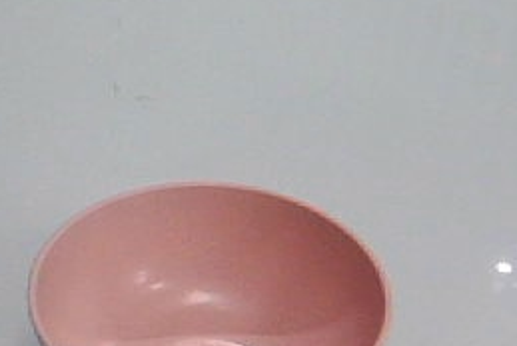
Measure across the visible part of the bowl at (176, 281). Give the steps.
Physical size ≈ 13.0 cm
Edge pixels: (30, 308), (388, 308)
Size in the image = 388 − 30 = 358 px
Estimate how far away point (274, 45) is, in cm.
66.9
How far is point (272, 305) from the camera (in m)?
0.415
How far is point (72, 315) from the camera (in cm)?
38.0
